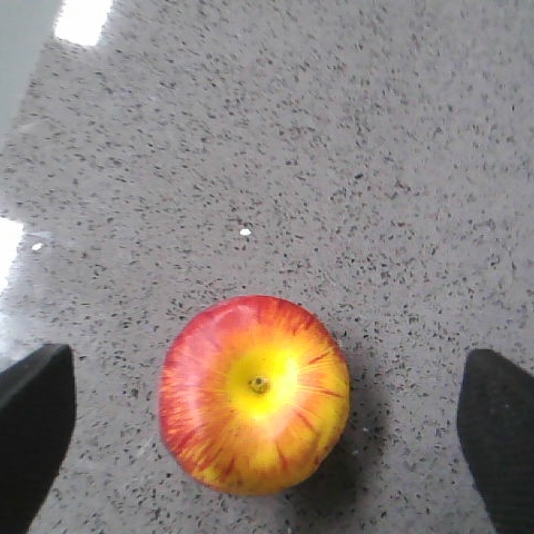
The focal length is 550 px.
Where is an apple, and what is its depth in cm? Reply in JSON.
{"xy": [255, 383], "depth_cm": 19.7}
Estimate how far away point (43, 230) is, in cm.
27.2
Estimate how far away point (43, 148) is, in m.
0.29
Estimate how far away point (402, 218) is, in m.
0.29
